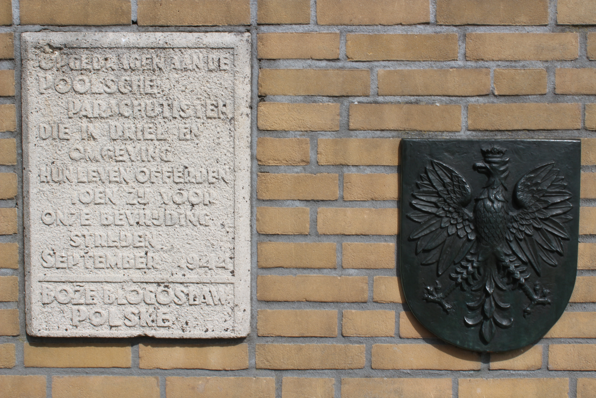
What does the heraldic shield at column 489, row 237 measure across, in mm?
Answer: I'd put it at 329 mm.
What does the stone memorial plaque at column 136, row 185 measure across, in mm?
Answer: I'd put it at 415 mm.
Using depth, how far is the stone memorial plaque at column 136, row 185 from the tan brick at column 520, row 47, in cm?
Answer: Roughly 75.8 cm.
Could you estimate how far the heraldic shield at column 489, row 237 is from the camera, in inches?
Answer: It's about 34.9 in away.
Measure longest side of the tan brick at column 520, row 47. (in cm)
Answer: My estimate is 20.8 cm.
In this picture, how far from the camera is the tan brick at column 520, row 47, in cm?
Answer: Looks like 89.5 cm.
